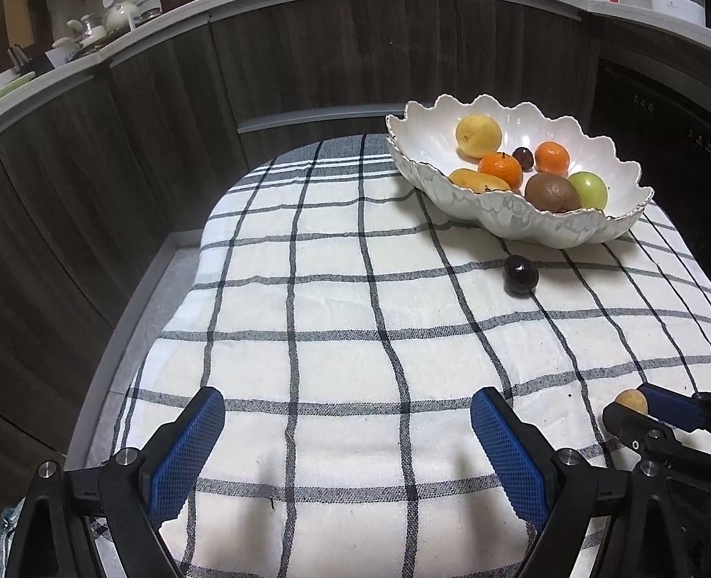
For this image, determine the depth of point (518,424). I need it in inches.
Looks like 3.2 inches.
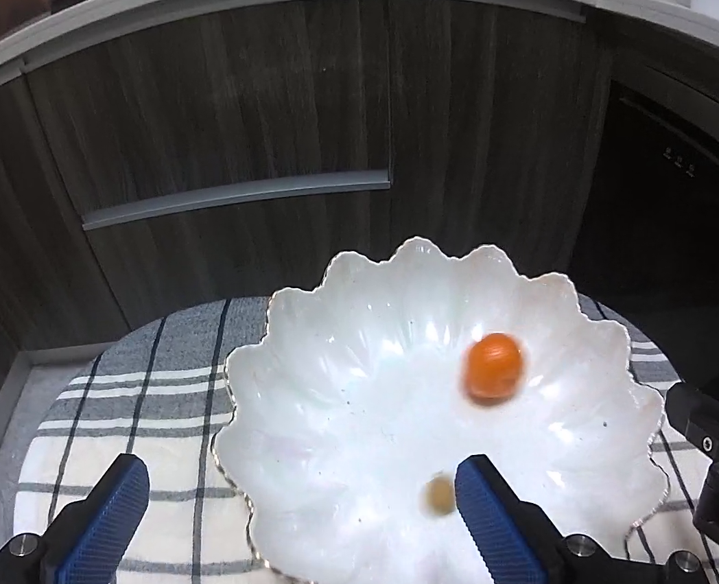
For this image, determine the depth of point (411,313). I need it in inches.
Looks like 13.3 inches.
